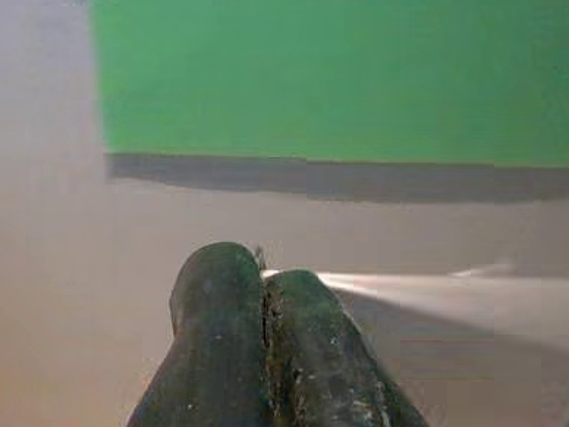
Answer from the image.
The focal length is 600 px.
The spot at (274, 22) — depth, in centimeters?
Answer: Approximately 54.5cm.
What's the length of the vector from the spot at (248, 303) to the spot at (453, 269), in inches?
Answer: About 24.4in.
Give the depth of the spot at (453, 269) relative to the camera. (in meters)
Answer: Maybe 0.667m.
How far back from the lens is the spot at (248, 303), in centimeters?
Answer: 7.7cm, roughly.
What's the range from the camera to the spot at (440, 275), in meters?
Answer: Somewhere near 0.671m.
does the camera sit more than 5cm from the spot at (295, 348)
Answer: yep
